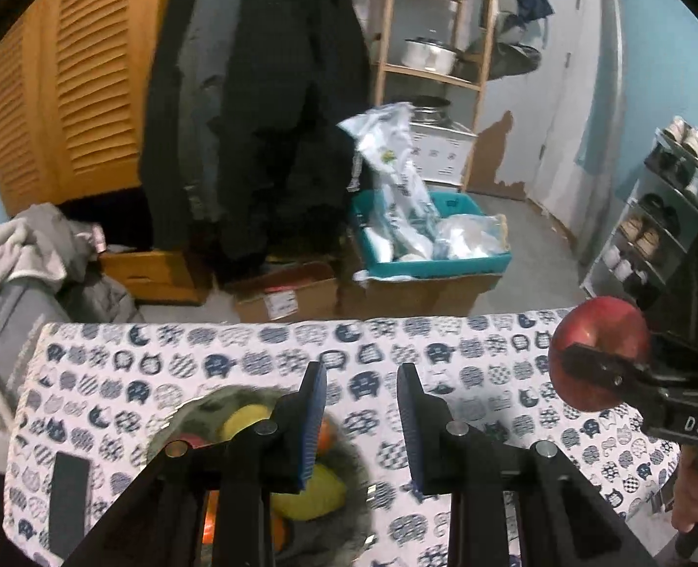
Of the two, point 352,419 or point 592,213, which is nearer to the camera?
point 352,419

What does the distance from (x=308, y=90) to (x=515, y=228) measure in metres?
1.42

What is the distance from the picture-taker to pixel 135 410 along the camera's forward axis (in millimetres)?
296

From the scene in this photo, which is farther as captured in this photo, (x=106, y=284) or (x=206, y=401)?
(x=106, y=284)

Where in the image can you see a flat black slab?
[69,502]

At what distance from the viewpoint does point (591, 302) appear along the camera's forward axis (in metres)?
0.14

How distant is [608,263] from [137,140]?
1.72 metres

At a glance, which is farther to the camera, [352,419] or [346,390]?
[346,390]

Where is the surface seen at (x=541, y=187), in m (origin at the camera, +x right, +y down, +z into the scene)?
(1.265, -0.648, 1.632)

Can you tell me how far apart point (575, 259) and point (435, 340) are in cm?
149.4

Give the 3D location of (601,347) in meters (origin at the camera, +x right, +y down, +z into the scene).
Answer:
(0.141, 0.035, 0.122)

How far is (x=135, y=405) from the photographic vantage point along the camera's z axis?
0.30 metres

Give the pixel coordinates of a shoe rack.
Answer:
(656, 217)

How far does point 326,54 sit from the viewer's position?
1.490ft

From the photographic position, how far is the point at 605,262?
0.99 meters

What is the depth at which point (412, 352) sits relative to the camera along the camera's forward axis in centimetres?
39.5

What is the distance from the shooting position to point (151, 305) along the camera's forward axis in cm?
85.2

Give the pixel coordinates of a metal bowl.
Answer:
(312, 556)

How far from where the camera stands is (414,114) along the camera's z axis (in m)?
0.78

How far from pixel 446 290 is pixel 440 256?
78mm
